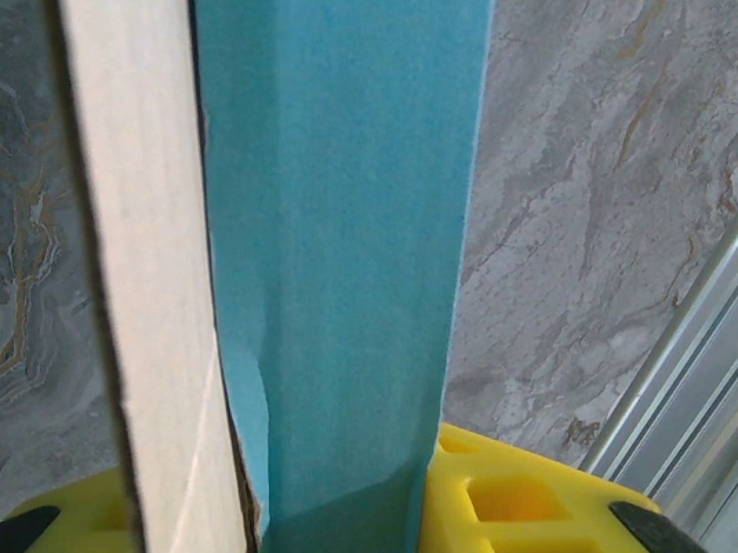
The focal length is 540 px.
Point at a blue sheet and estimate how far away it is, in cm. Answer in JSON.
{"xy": [344, 26], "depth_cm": 5.1}
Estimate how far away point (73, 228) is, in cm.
18.3
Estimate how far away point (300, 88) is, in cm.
5.3
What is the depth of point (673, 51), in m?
0.191
